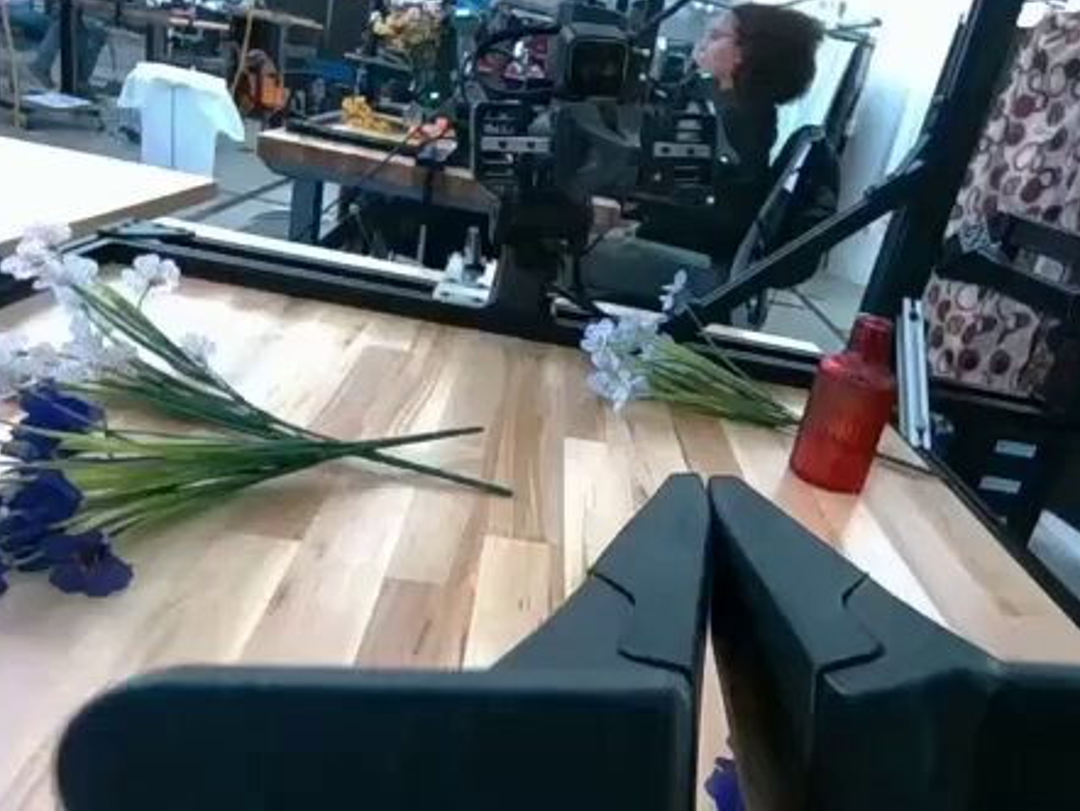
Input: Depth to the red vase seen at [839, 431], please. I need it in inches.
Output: 21.8 inches.
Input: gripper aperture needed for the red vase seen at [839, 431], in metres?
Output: 0.053 metres.
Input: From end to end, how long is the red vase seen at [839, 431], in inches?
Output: 5.0 inches.
